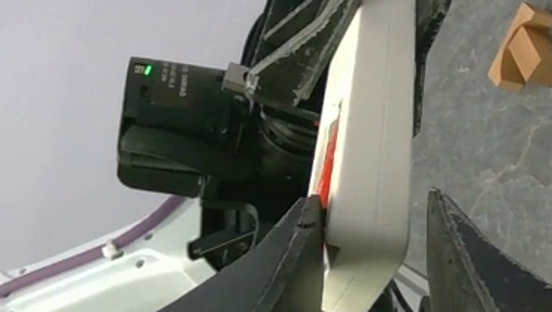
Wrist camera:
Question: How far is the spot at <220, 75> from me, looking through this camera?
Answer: The camera is 34.6 centimetres from the spot at <220, 75>.

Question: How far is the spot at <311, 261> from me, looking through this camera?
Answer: The camera is 11.5 centimetres from the spot at <311, 261>.

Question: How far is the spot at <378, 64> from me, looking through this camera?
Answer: The camera is 17.8 centimetres from the spot at <378, 64>.

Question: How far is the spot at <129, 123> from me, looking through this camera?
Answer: The camera is 34.3 centimetres from the spot at <129, 123>.

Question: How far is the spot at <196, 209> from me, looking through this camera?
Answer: The camera is 41.3 centimetres from the spot at <196, 209>.

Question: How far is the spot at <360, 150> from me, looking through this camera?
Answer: The camera is 15.7 centimetres from the spot at <360, 150>.

